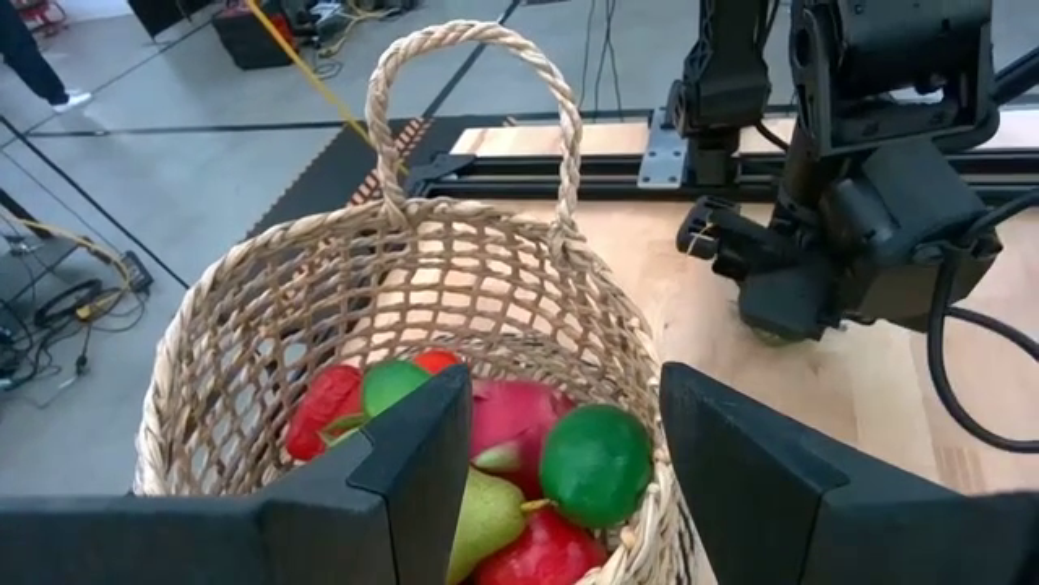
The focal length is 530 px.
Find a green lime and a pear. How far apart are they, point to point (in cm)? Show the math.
Green lime: pixel (596, 455), depth: about 29.5 cm
Pear: pixel (492, 520), depth: about 28.3 cm
Gap in the image plane: about 6.6 cm
Depth gap = 29.5 - 28.3 = 1.2 cm
Straight-line distance = sqrt(gap in the image plane^2 + depth gap^2) = sqrt(6.6^2 + 1.2^2) = 6.7 cm
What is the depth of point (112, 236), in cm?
264.3
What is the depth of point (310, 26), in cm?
390.5
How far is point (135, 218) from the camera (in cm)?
278.7
